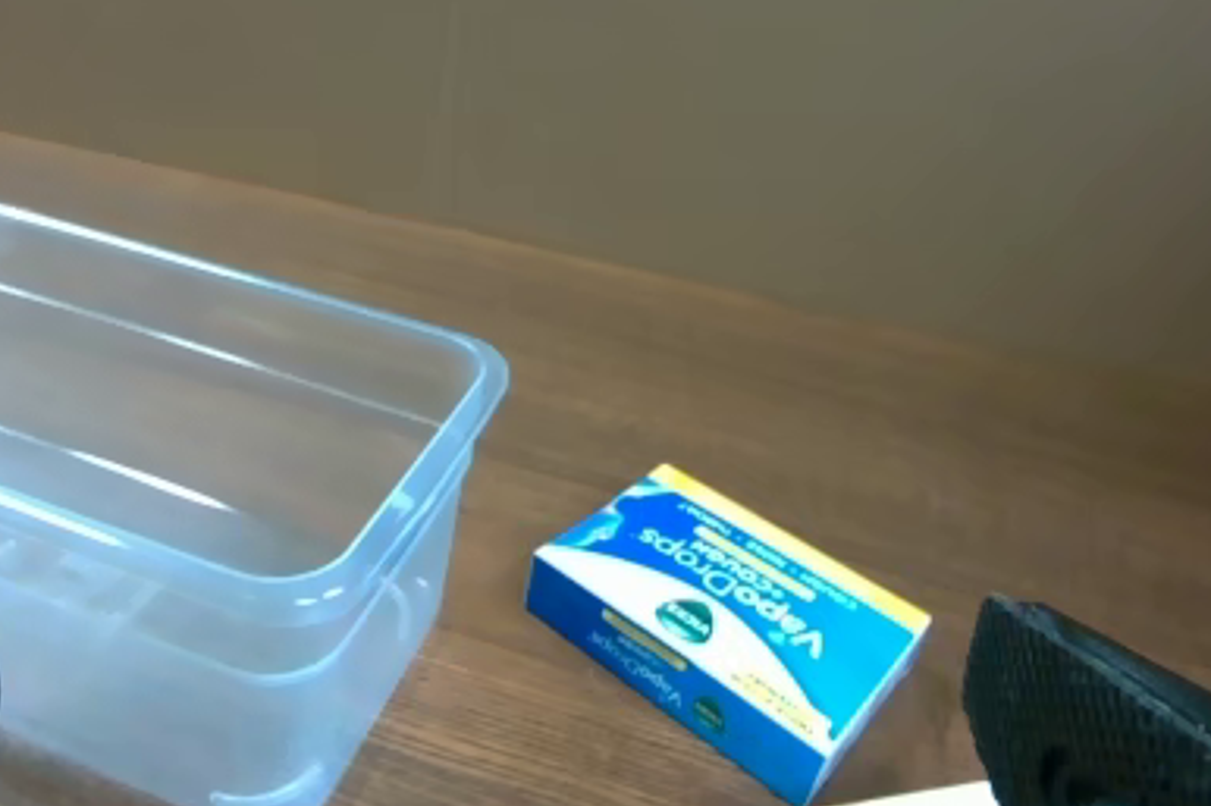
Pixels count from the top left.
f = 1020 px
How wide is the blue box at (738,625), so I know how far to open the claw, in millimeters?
roughly 112 mm
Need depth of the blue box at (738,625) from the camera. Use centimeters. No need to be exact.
roughly 33 cm
